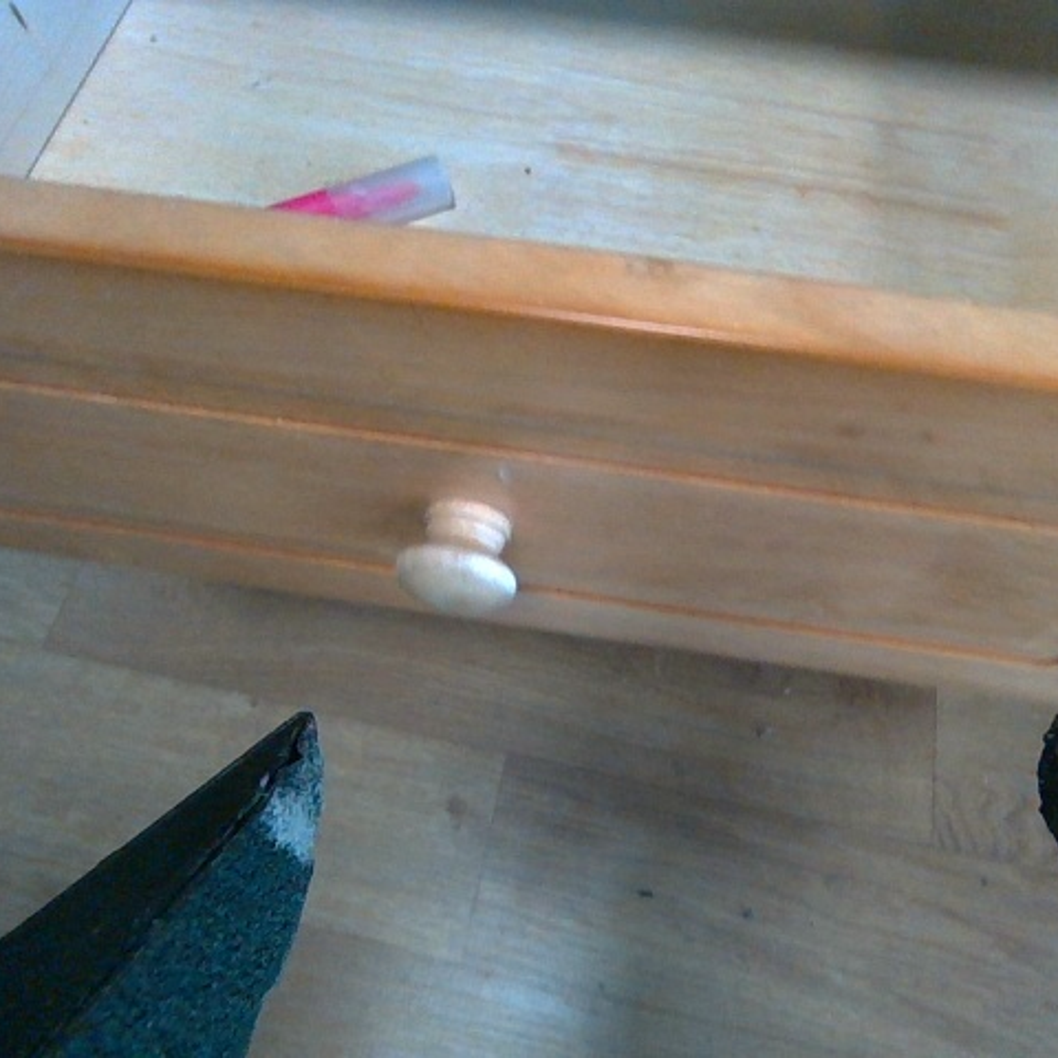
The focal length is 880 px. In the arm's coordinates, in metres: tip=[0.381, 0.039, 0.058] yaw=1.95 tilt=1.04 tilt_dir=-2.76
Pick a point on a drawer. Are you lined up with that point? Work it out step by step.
Drawer: pixel (547, 331)
Where the gripper would land if it went straight down: (604, 963)
Gap right in the picture ≈ -0.015 m
Gap up in the picture ≈ 0.058 m
Picture right, in the arm's axes = (cos(yaw), sin(yaw)) = (cos(1.95), sin(1.95)) = (-0.370, 0.929)
Picture up, in the arm's axes = (-sin(yaw), cos(yaw)) = (-0.929, -0.370)
Move = gap right × picture right + gap up × picture up = -0.015 × (-0.370, 0.929) + 0.058 × (-0.929, -0.370) = (-0.048, -0.035) m
Goal = tip + move = (0.381, 0.039) + (-0.048, -0.035) = (0.333, 0.004) m
Length of the move = √((-0.048)² + (-0.035)²) = 0.059 m
Lined up (within 0.02 m)? 0.059 ≥ 0.02, so no
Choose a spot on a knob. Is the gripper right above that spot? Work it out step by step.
Knob: pixel (457, 558)
Where the gripper would land if it went straight down: (604, 963)
Gap right in the picture ≈ -0.034 m
Gap up in the picture ≈ 0.050 m
Picture right, in the arm's axes = (cos(yaw), sin(yaw)) = (cos(1.95), sin(1.95)) = (-0.370, 0.929)
Picture up, in the arm's axes = (-sin(yaw), cos(yaw)) = (-0.929, -0.370)
Move = gap right × picture right + gap up × picture up = -0.034 × (-0.370, 0.929) + 0.050 × (-0.929, -0.370) = (-0.034, -0.050) m
Goal = tip + move = (0.381, 0.039) + (-0.034, -0.050) = (0.347, -0.011) m
Length of the move = √((-0.034)² + (-0.050)²) = 0.060 m
Lined up (within 0.02 m)? 0.060 ≥ 0.02, so no
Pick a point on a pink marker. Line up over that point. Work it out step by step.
Pink marker: pixel (360, 197)
Where the gripper would land if it went straight down: (604, 963)
Gap right in the picture ≈ -0.077 m
Gap up in the picture ≈ 0.182 m
Picture right, in the arm's axes = (cos(yaw), sin(yaw)) = (cos(1.95), sin(1.95)) = (-0.370, 0.929)
Picture up, in the arm's axes = (-sin(yaw), cos(yaw)) = (-0.929, -0.370)
Move = gap right × picture right + gap up × picture up = -0.077 × (-0.370, 0.929) + 0.182 × (-0.929, -0.370) = (-0.141, -0.139) m
Goal = tip + move = (0.381, 0.039) + (-0.141, -0.139) = (0.240, -0.100) m
Length of the move = √((-0.141)² + (-0.139)²) = 0.198 m
Lined up before the move (within 0.02 m)? 0.198 ≥ 0.02, so no
